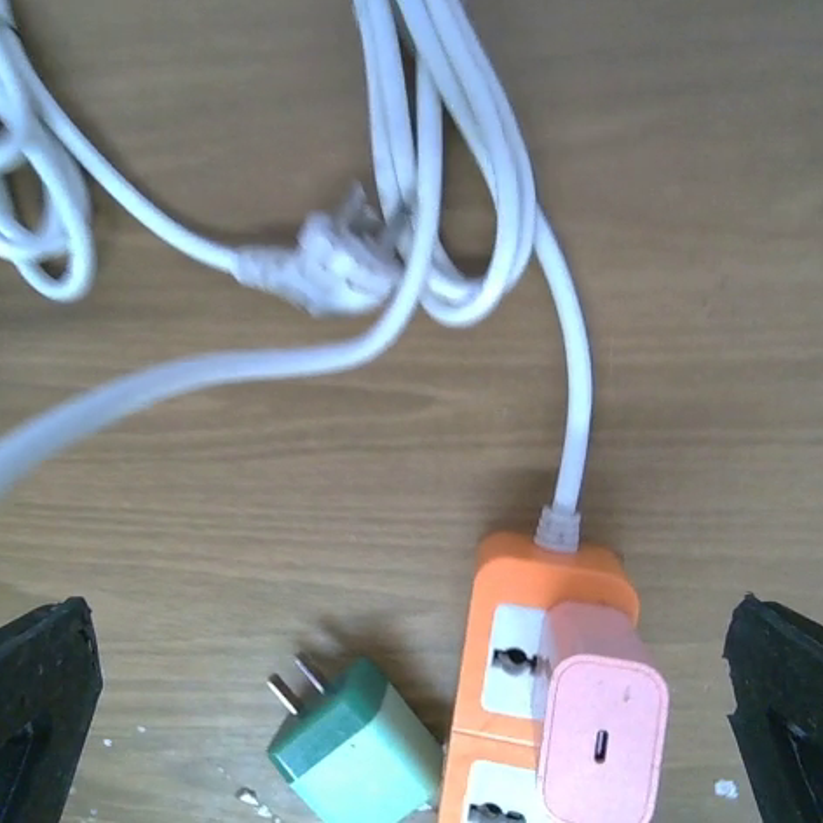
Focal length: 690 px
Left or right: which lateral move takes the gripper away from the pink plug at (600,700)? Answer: left
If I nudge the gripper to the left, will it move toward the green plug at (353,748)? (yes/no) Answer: yes
